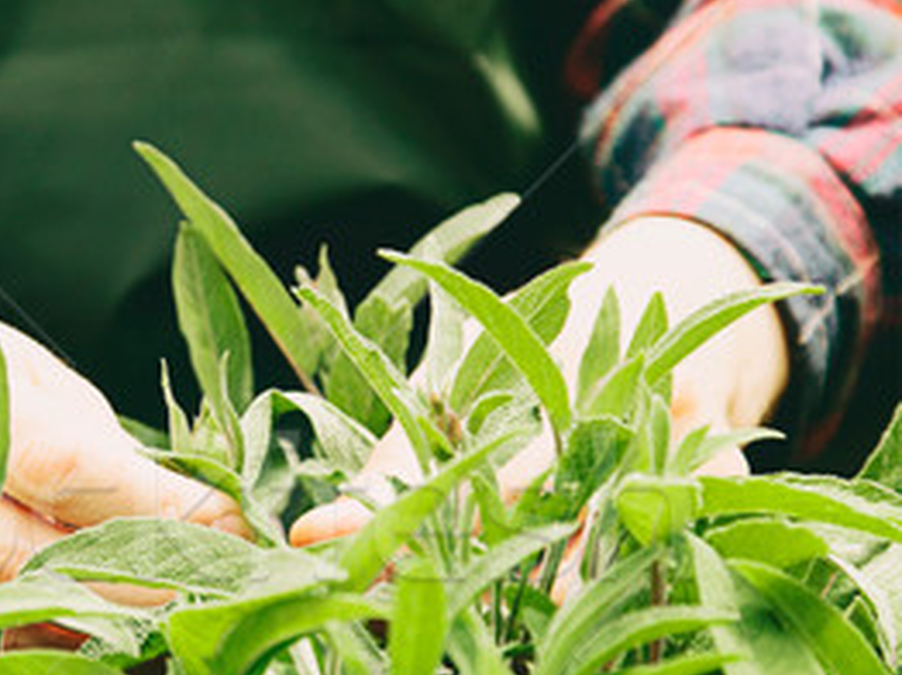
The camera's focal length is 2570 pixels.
Seen from the camera, the shirt cuff @ (783, 249) lies at a depth of 91.3 cm.
Looking through the camera, the point at (125, 490) is about 70.8 cm away.
The segment joining the point at (125, 490) and the shirt cuff @ (783, 249) has a length of 31.8 cm.
Going straight from the point at (294, 225) to the point at (735, 525) covers 55.7 cm.
The z-distance from the camera to the point at (735, 525) is 55.5 cm.
The estimated depth of the point at (452, 87) from the camera is 111.8 cm.
The distance between the camera and the point at (294, 225) comes out to 109.3 cm.
